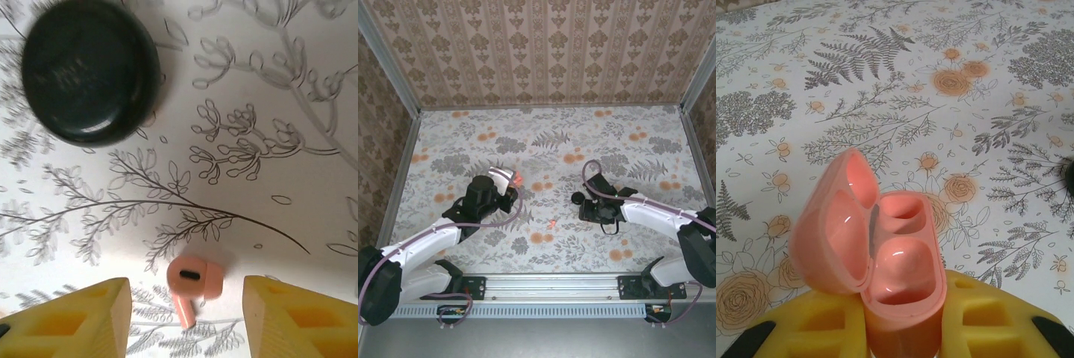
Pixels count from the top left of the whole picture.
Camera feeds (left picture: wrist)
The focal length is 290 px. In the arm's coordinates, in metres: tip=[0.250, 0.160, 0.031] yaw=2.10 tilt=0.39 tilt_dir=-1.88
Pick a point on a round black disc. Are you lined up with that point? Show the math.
Round black disc: pixel (90, 71)
Going straight down, the gripper lands at: (195, 272)
Gap right in the picture ≈ -0.030 m
Gap up in the picture ≈ 0.070 m
Picture right, in the arm's axes = (cos(yaw), sin(yaw)) = (cos(2.10), sin(2.10)) = (-0.505, 0.863)
Picture up, in the arm's axes = (-sin(yaw), cos(yaw)) = (-0.863, -0.505)
Move = gap right × picture right + gap up × picture up = -0.030 × (-0.505, 0.863) + 0.070 × (-0.863, -0.505) = (-0.045, -0.061) m
Target = tip + move = (0.250, 0.160) + (-0.045, -0.061) = (0.205, 0.099) m
Distance to move = √((-0.045)² + (-0.061)²) = 0.076 m
Lined up (within 0.02 m)? 0.076 ≥ 0.02, so no
